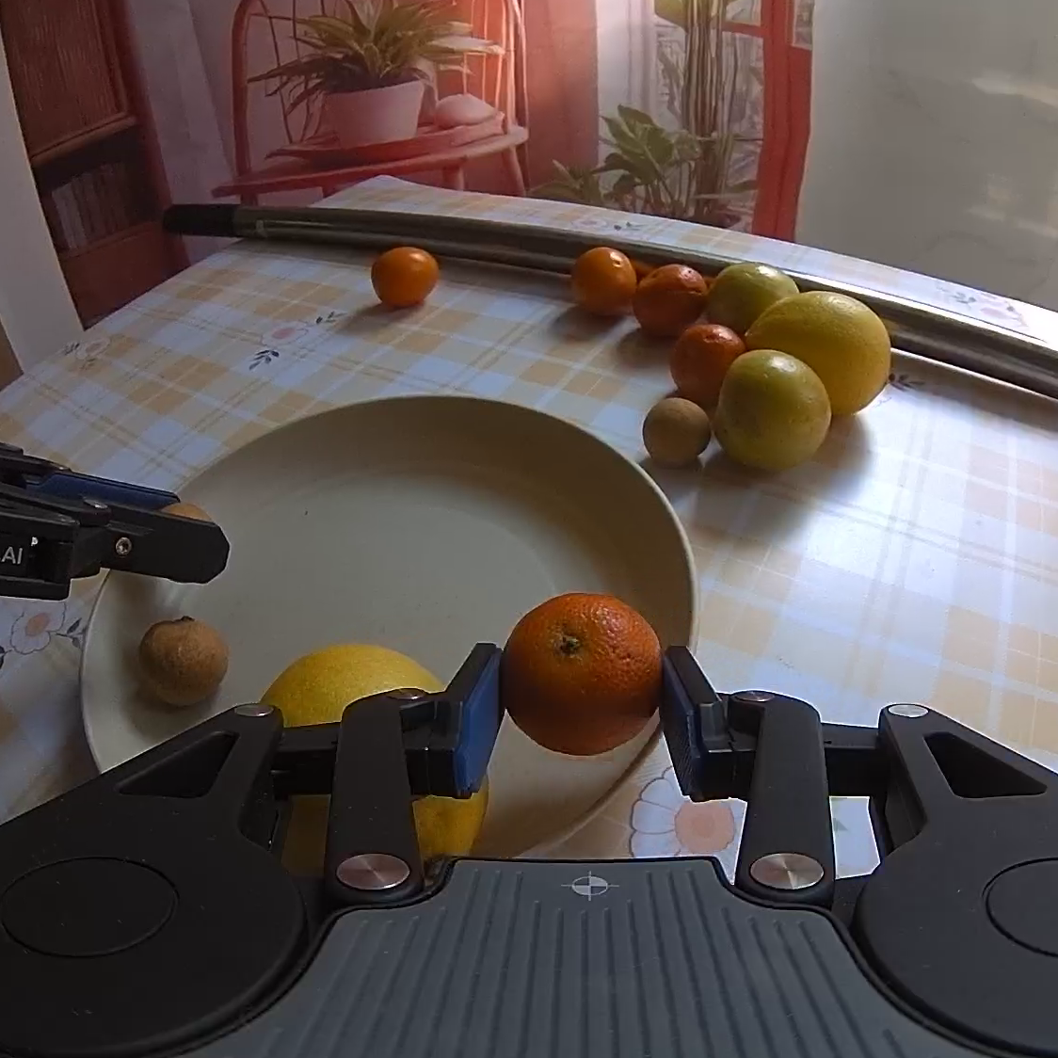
How far is the small brown fruit at x=678, y=432 away from the yellow lemon at x=350, y=670?
~6.8 inches

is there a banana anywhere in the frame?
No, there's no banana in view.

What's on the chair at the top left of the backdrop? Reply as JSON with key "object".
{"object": "potted plant"}

How much jaw opening does the small brown fruit at x=678, y=432 require?
~1.1 inches

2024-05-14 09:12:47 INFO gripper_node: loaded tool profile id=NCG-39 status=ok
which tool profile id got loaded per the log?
NCG-39

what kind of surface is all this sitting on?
It's a table covered with a plaid, flower-patterned tablecloth.

